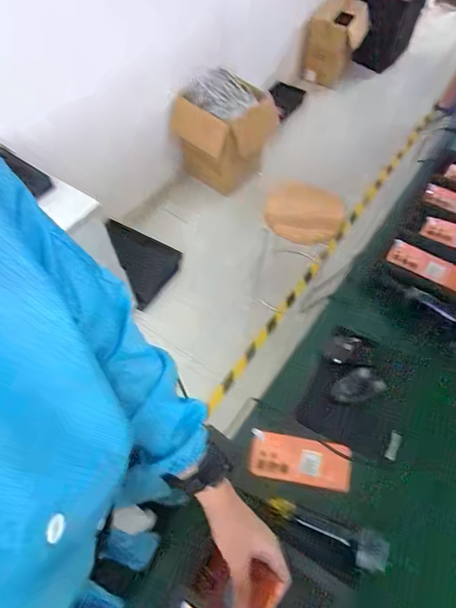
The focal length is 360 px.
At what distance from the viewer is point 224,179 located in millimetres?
1798

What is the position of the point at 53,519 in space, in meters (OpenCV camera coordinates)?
(-0.133, 0.165, 0.268)

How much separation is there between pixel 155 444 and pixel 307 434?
0.331 metres

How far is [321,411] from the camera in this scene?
2.161ft

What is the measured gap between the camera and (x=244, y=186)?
1.780 m

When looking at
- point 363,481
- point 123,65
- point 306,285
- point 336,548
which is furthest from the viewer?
point 123,65

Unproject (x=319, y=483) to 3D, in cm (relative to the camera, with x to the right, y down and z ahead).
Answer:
(15.4, 30.3, 57.8)

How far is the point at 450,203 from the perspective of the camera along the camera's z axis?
90.7 cm

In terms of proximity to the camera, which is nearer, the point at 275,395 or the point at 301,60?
the point at 275,395

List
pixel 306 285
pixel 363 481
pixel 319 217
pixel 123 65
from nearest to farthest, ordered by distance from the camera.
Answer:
1. pixel 363 481
2. pixel 319 217
3. pixel 306 285
4. pixel 123 65

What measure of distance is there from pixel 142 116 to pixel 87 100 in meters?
0.331

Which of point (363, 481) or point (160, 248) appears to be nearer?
point (363, 481)

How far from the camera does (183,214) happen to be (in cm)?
188.4

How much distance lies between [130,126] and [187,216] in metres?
0.551

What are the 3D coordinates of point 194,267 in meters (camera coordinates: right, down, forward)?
(-0.169, -0.178, 1.886)

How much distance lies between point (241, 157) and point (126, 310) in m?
1.399

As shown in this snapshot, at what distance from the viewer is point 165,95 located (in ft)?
5.768

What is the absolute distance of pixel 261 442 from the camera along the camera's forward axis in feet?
2.019

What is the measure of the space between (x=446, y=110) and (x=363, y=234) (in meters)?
0.886

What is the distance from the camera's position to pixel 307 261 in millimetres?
1739

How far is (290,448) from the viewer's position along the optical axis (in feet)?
1.999

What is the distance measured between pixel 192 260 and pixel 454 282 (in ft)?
4.399

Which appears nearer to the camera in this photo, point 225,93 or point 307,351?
point 307,351
